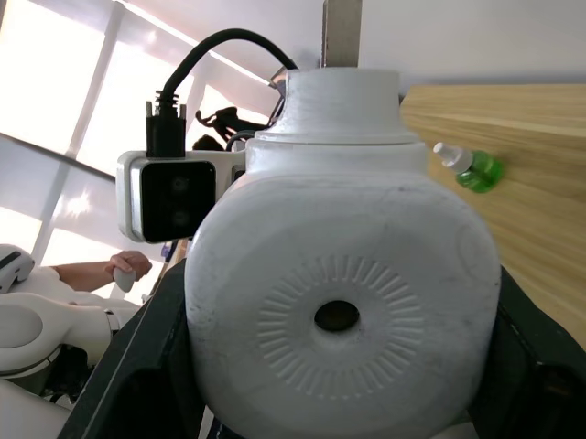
**Question:** Relative to the camera, is the surface at x=137, y=223 nearer than the surface at x=266, y=386? Return a boolean.
**Answer:** False

**Question:** Tell me: the surface at x=38, y=306 or the surface at x=449, y=366, which is nearer the camera? Reply in plain English.
**Answer:** Going with the surface at x=449, y=366.

**Question:** Could you estimate how far the surface at x=467, y=354 is from the camera? Reply in plain English.
**Answer:** Close to 6.6 centimetres.

**Question:** how far away is the surface at x=364, y=228 from the camera in this shot
Reply in plain English.
**Answer:** The surface at x=364, y=228 sits about 6.1 centimetres away.

**Question:** Can you tell how far the surface at x=504, y=300 is from the camera? Reply in plain English.
**Answer:** Roughly 6.9 centimetres.

